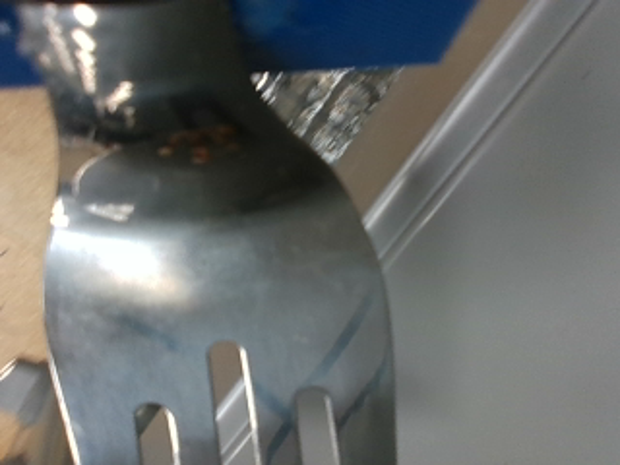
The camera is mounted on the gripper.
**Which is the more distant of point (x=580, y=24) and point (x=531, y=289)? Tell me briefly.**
For point (x=580, y=24) versus point (x=531, y=289), the deeper object is point (x=531, y=289).

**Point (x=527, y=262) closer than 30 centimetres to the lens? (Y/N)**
Y.

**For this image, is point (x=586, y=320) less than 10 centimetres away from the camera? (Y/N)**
N.

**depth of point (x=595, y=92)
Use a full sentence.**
From the look of it, point (x=595, y=92) is 11.5 centimetres from the camera.

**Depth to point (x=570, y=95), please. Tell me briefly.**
The distance between the lens and point (x=570, y=95) is 11.5 centimetres.

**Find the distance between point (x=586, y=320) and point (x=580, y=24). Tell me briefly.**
From point (x=586, y=320) to point (x=580, y=24) it is 6.8 centimetres.

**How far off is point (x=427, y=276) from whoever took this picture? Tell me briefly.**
Point (x=427, y=276) lies at roughly 13.3 centimetres from the camera.

